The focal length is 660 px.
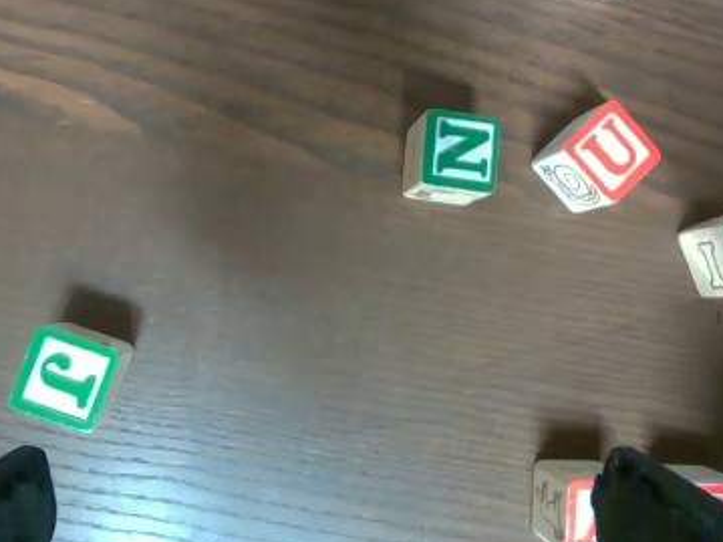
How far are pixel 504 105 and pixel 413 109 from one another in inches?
1.57

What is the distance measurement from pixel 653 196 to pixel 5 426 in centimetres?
28.3

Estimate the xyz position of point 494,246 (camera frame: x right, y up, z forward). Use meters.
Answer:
(0.055, 0.010, 0.278)

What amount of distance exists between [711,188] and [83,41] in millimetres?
275

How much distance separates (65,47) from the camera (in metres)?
0.251

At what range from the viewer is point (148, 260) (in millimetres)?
253

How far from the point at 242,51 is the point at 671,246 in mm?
202

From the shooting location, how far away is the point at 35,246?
0.246m

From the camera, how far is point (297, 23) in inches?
10.55

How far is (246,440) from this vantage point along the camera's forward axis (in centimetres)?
25.7

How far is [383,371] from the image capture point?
10.54 inches

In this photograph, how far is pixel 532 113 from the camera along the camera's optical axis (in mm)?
284

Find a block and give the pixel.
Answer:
[587,508]

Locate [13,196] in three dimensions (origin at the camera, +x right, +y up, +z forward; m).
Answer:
(-0.136, 0.029, 0.245)

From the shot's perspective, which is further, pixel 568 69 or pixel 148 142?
pixel 568 69

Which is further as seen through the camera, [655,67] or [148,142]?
[655,67]

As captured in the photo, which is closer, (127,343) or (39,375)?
(39,375)

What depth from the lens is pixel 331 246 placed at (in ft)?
0.873
